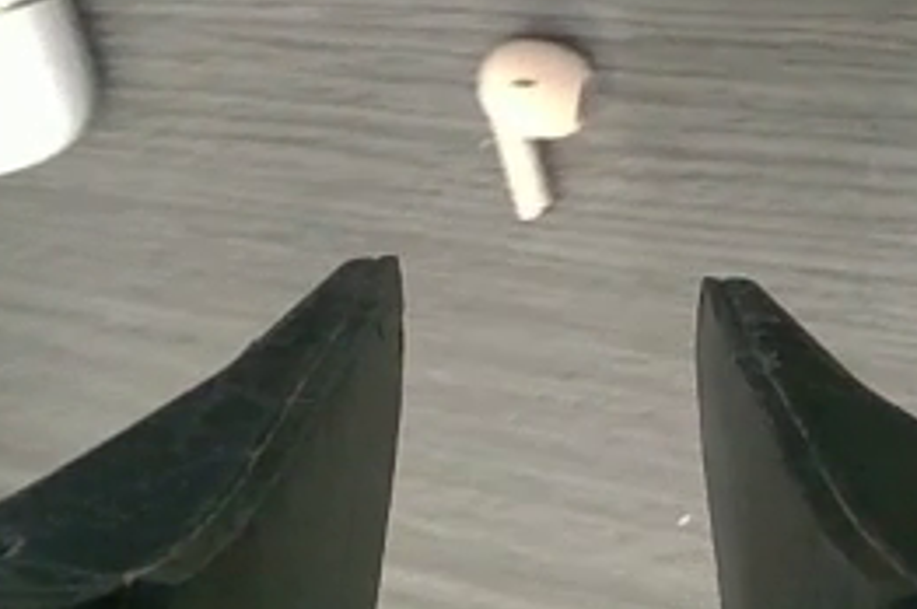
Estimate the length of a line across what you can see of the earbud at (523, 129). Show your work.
True size ≈ 1.4 cm
Opposite edges: (491, 129), (579, 129)
Size in the image = 579 - 491 = 88 px
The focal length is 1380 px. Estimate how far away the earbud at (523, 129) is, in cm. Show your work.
Distance = focal length · true size / size in the image = 1380 · 1.4 / 88 = 22.0 cm
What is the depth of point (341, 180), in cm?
24.7
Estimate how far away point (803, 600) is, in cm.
8.6
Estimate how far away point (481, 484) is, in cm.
25.8
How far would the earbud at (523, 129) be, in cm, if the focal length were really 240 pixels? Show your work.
Distance = focal length · true size / size in the image = 240 · 1.4 / 88 = 3.8 cm
